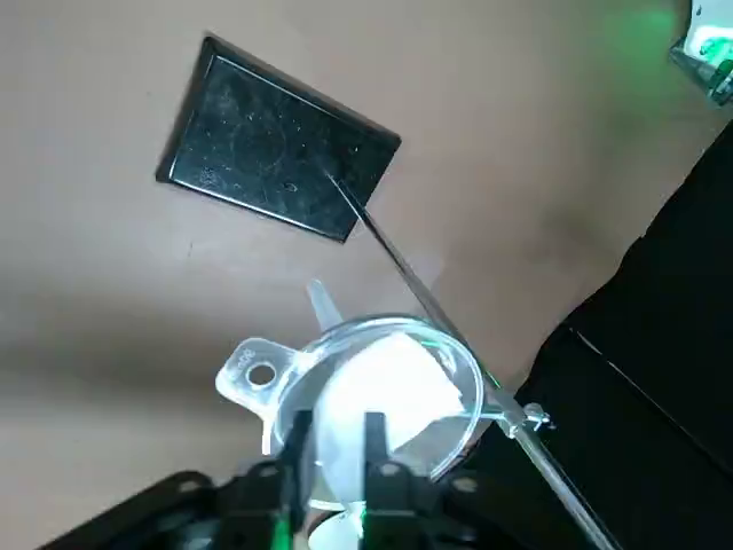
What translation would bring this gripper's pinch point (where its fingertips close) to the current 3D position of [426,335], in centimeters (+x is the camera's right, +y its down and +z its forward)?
(3.1, -3.3, 1.2)

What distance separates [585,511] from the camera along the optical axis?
179mm

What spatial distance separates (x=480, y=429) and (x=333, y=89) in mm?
716

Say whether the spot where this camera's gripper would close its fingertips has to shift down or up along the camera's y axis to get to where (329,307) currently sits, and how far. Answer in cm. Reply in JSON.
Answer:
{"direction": "up", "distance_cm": 3.7}

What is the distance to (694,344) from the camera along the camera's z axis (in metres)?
0.657

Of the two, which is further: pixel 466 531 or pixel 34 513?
pixel 34 513

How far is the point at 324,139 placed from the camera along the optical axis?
431 mm

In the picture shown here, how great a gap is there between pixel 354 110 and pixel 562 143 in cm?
28.5

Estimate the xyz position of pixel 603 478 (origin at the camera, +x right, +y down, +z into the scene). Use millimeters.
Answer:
(385, 330, 720)

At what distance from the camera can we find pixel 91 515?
61.6cm

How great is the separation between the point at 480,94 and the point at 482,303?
30.8 centimetres

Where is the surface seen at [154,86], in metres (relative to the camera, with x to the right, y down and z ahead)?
(-0.179, -0.160, 0.369)

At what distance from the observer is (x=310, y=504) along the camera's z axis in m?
0.149

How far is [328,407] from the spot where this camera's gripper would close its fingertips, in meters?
0.011

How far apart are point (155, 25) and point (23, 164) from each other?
0.524 feet

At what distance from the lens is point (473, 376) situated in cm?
17.7

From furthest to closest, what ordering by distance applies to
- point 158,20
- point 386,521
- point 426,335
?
point 158,20
point 426,335
point 386,521

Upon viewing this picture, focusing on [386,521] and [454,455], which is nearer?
[386,521]

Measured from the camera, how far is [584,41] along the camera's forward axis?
490 millimetres

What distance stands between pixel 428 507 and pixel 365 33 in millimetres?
412

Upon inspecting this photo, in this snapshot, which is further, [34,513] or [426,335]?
[34,513]

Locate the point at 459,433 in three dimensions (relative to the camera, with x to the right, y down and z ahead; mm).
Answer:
(37, 64, 180)

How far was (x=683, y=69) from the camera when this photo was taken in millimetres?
560

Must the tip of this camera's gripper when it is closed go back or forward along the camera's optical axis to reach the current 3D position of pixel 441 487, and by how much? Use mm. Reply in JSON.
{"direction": "back", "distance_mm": 47}

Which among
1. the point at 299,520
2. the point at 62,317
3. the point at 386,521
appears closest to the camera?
the point at 386,521

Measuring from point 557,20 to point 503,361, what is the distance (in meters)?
0.524

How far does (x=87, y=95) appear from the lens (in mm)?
356
